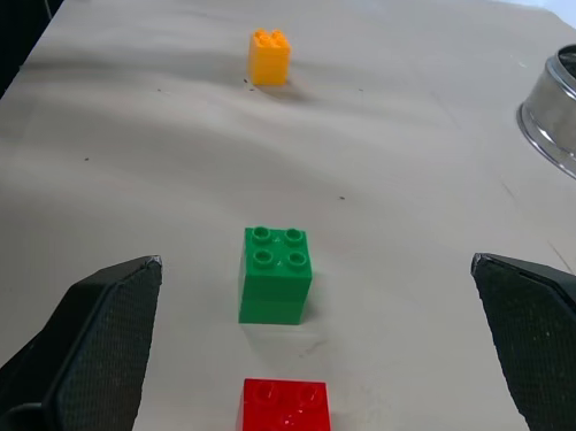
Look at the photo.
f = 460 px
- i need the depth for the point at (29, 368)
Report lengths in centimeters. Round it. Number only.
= 6
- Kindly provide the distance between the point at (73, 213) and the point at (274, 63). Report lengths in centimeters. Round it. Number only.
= 23
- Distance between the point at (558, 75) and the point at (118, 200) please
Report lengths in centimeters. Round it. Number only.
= 38
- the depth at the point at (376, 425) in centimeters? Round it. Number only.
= 20
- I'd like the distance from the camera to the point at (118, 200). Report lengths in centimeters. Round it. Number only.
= 27
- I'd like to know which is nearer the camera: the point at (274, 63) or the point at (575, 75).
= point at (274, 63)
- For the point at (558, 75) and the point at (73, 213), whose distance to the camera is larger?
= point at (558, 75)
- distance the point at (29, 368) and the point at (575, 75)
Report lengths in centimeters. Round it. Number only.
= 56
